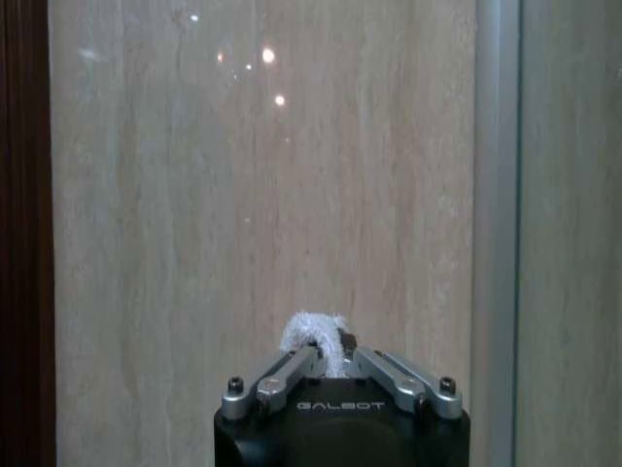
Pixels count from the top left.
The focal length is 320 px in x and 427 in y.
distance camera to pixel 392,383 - 14.3 centimetres
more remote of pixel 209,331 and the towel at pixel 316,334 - pixel 209,331
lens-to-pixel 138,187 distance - 37.7 centimetres
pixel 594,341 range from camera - 34.6 centimetres
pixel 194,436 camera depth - 38.1 centimetres
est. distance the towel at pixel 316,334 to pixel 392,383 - 5.5 centimetres
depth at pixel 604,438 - 35.2 centimetres
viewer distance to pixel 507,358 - 33.6 centimetres
